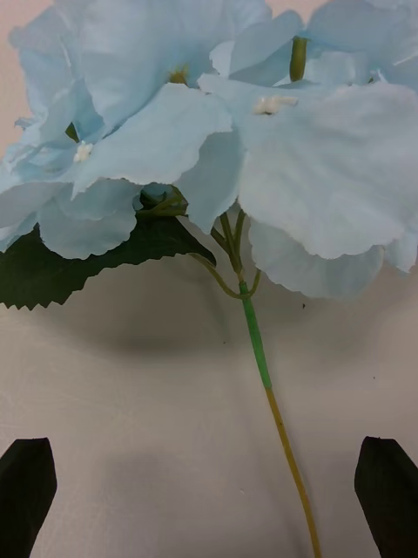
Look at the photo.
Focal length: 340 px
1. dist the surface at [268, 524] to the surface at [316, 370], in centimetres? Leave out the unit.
7.0
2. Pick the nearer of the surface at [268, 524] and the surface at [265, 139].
surface at [265, 139]
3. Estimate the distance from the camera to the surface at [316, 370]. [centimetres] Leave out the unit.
16.0
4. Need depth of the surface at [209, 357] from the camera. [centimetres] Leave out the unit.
15.8
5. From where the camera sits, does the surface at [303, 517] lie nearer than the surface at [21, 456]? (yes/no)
no
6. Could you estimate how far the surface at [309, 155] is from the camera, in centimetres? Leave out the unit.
7.2
